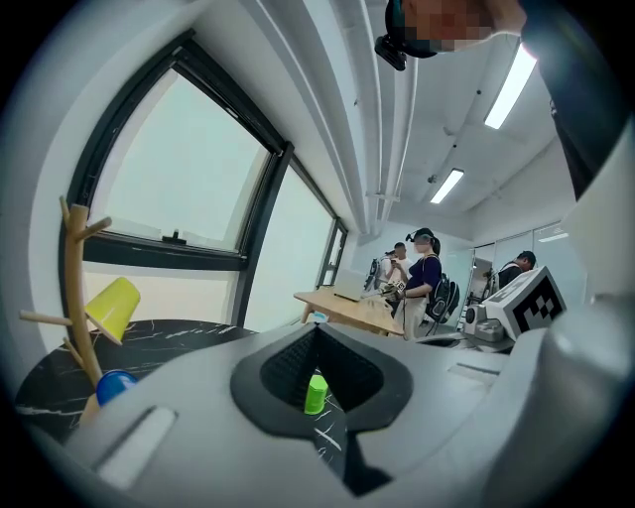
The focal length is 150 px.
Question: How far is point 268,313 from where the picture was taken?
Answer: Depth: 1.360 m.

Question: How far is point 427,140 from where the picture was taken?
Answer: Depth: 1.819 m.

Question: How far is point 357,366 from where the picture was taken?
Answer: Depth: 0.065 m.

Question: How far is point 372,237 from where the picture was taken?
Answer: Depth: 3.921 m.

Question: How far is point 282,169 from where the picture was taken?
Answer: Depth: 0.953 m.

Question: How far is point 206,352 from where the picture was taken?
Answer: Depth: 0.056 m.

